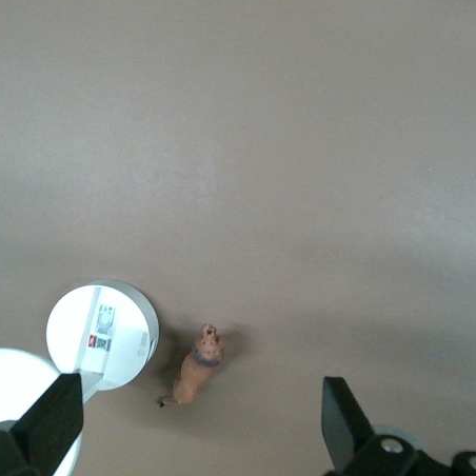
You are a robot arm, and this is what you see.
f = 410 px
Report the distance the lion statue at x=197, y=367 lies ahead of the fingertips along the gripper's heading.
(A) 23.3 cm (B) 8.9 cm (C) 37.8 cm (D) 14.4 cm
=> A
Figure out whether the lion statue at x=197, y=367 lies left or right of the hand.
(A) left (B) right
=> A
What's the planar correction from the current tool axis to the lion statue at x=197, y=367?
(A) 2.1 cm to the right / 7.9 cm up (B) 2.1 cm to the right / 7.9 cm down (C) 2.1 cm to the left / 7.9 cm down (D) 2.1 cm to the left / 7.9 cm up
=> C
